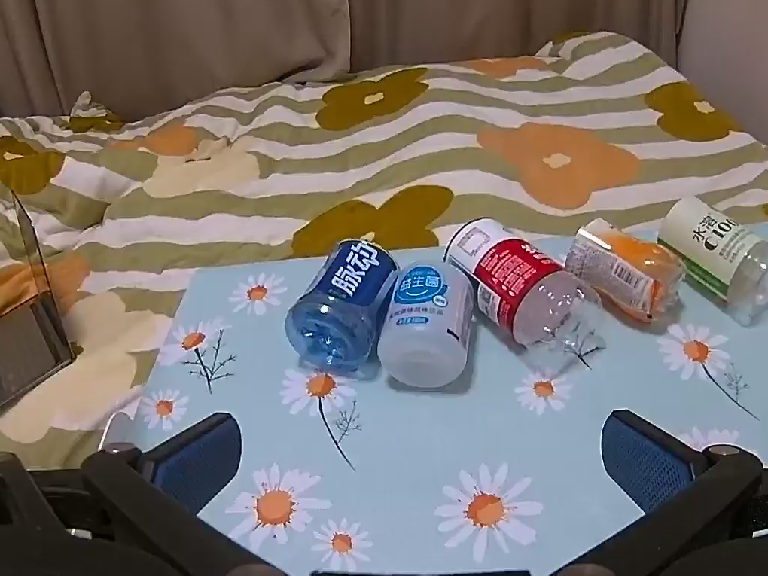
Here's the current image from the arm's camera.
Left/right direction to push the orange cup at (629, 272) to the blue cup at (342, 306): left.
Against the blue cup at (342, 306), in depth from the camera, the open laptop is farther.
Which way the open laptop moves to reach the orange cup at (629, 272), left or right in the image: right.
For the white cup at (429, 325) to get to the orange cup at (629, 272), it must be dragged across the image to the right.
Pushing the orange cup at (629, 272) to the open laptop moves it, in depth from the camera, farther
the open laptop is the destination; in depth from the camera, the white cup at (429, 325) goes farther
